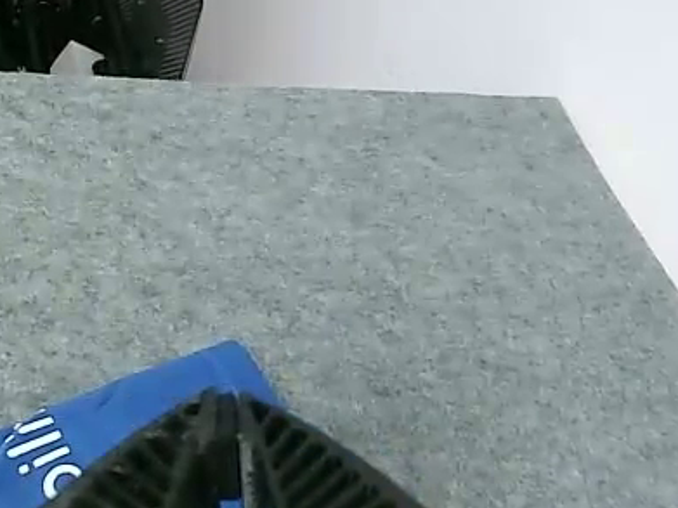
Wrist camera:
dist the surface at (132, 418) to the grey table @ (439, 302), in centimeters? The straight-line distance between the surface at (132, 418) and the grey table @ (439, 302) is 16.4 cm.
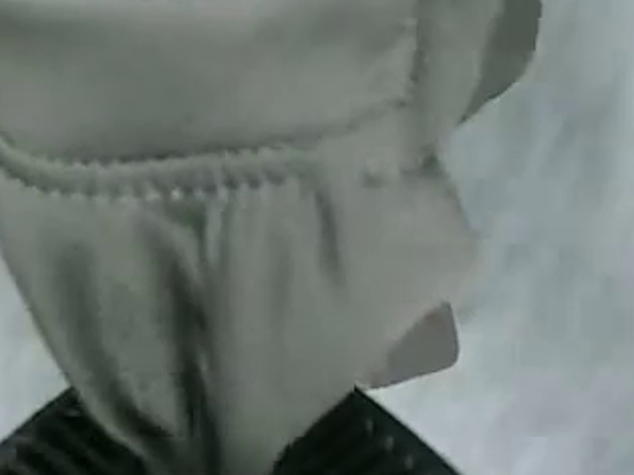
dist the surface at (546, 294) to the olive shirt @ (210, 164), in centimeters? The straight-line distance between the surface at (546, 294) and the olive shirt @ (210, 164) is 14.1 cm.
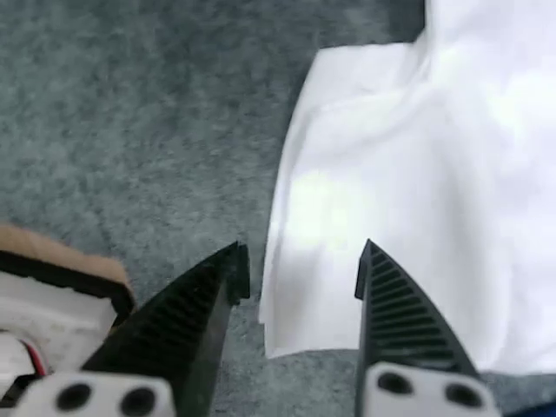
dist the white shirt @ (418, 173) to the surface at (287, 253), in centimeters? The straight-line distance between the white shirt @ (418, 173) and the surface at (287, 253) is 5.9 cm.
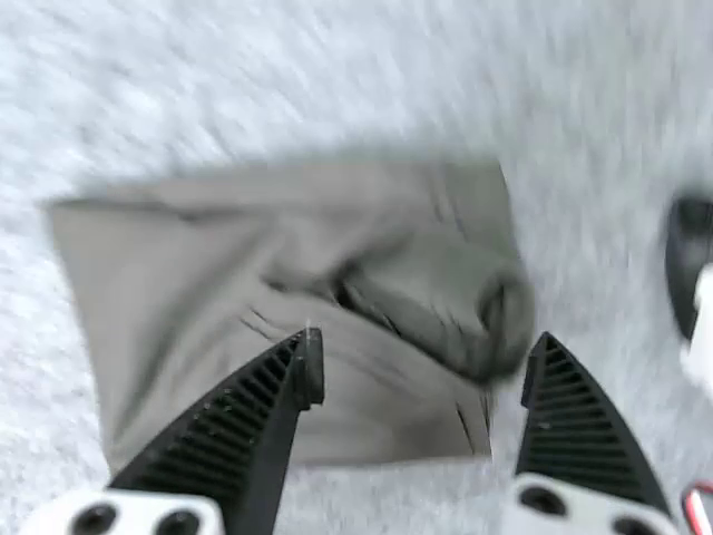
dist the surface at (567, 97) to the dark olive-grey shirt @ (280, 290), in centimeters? The straight-line distance between the surface at (567, 97) and the dark olive-grey shirt @ (280, 290) is 14.6 cm.
